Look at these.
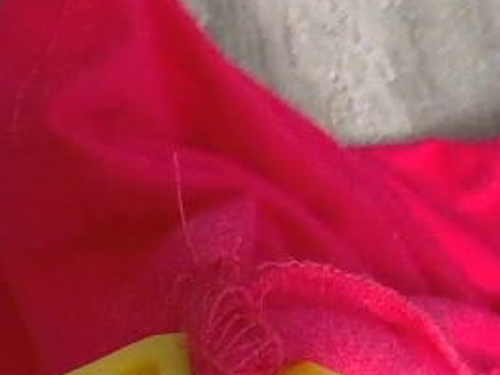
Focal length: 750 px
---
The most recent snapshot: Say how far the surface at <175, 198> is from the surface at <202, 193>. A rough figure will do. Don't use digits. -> one centimetre
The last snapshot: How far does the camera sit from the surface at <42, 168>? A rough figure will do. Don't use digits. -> seventeen centimetres
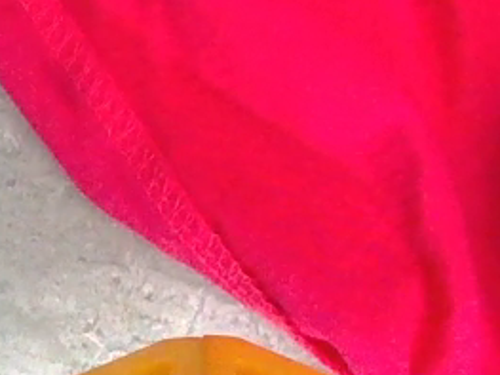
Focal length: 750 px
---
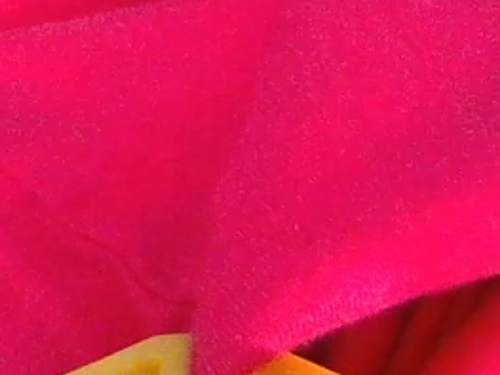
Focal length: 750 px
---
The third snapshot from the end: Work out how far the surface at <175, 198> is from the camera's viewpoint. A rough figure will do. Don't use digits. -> seventeen centimetres
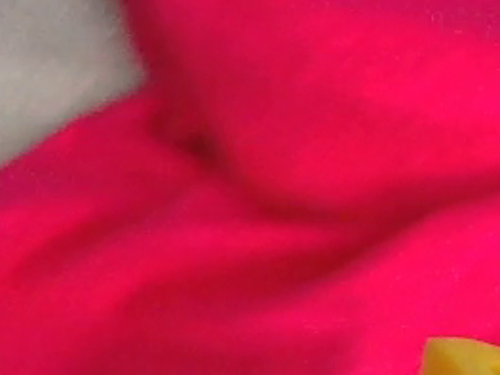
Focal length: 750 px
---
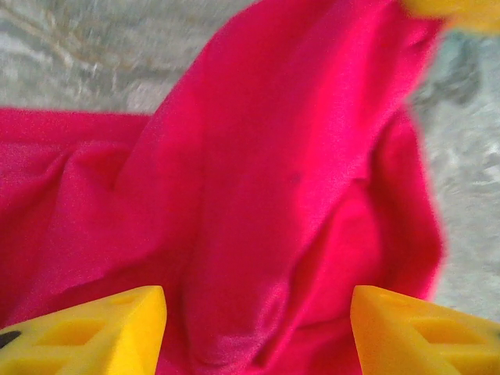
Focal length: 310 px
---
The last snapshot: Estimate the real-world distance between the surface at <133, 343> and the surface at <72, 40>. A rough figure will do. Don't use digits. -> eighteen centimetres
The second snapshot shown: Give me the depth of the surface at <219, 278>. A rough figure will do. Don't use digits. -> fourteen centimetres
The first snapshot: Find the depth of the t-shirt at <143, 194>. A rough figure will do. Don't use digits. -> seventeen centimetres
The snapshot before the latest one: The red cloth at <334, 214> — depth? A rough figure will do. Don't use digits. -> twenty-one centimetres
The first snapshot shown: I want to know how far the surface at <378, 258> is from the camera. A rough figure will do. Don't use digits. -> twenty-four centimetres
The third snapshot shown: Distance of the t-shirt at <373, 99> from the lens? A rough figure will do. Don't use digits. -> thirteen centimetres
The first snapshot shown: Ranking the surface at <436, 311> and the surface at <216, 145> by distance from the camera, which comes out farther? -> the surface at <436, 311>
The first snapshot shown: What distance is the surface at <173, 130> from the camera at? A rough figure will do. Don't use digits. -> nineteen centimetres
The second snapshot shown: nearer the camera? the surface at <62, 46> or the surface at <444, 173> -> the surface at <62, 46>
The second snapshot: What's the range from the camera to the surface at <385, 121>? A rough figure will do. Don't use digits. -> fourteen centimetres
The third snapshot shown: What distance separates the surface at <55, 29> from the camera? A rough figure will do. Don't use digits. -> fourteen centimetres
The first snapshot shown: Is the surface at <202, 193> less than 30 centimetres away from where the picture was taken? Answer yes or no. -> yes
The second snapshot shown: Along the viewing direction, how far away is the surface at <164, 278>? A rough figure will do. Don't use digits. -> fourteen centimetres
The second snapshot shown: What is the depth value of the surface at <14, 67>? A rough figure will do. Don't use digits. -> twelve centimetres
